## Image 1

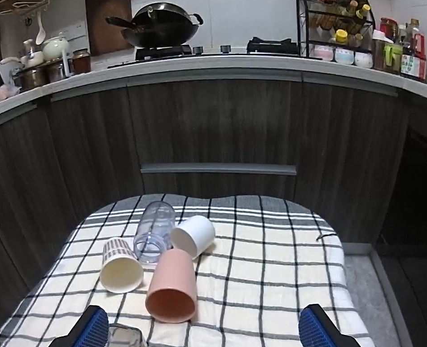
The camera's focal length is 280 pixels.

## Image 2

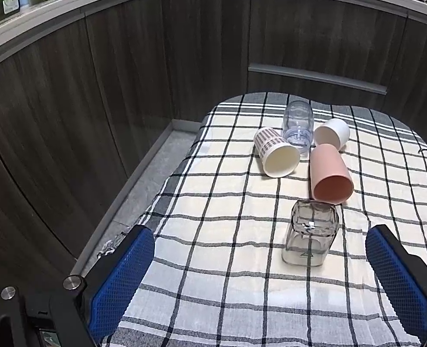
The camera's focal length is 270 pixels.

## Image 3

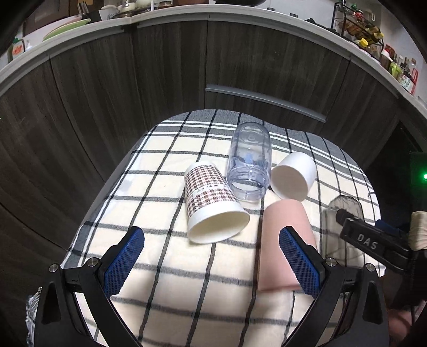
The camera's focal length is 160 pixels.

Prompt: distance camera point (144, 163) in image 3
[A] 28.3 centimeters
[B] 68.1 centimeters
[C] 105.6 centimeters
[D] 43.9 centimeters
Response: A

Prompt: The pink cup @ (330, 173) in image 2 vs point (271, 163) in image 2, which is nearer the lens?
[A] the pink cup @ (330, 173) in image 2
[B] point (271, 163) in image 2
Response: A

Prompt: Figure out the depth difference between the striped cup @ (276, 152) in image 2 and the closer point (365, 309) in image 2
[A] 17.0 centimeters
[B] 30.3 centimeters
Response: A

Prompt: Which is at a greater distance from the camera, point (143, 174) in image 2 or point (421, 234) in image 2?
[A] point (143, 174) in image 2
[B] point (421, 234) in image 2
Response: A

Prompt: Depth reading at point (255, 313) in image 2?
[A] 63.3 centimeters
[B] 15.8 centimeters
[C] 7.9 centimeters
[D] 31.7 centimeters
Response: D

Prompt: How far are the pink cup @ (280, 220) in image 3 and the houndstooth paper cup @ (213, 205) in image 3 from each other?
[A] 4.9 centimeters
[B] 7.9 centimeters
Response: B

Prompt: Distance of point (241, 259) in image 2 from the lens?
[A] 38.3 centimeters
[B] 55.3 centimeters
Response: A

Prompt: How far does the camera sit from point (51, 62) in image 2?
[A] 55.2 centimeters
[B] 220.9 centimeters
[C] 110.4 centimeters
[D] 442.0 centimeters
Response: A

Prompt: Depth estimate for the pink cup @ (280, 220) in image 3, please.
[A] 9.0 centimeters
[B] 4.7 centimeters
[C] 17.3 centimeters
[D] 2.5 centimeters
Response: C

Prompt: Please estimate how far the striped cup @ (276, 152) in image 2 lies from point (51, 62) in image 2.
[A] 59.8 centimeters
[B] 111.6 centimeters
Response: A

